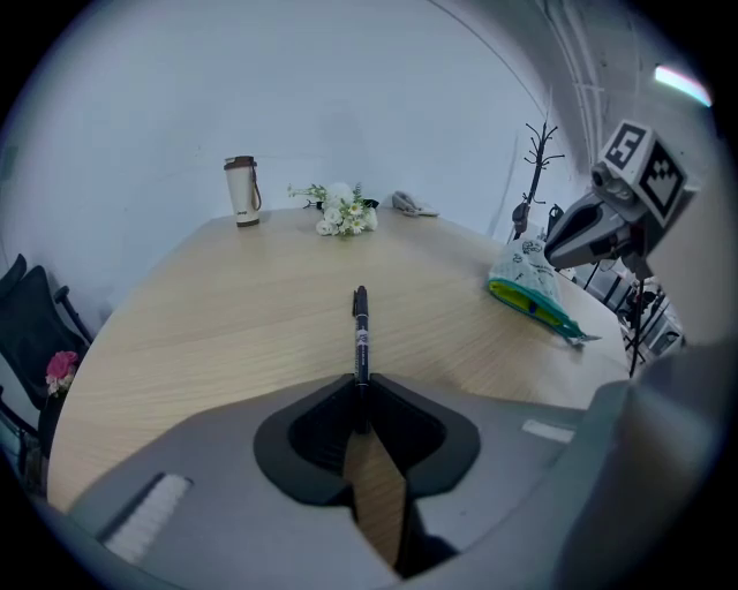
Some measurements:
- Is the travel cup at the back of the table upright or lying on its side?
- Upright
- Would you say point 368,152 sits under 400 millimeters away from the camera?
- No.
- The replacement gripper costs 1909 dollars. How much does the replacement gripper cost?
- 1909 dollars
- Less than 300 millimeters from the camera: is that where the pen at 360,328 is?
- Yes.
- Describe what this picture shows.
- A gripper holds a dark pen over a wooden table with a travel cup, white flowers and a pouch on it, while another gripper with black-and-white markers is seen at the right.
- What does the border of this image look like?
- The corners are black and the edges are blurred and curved, as with a fisheye lens.
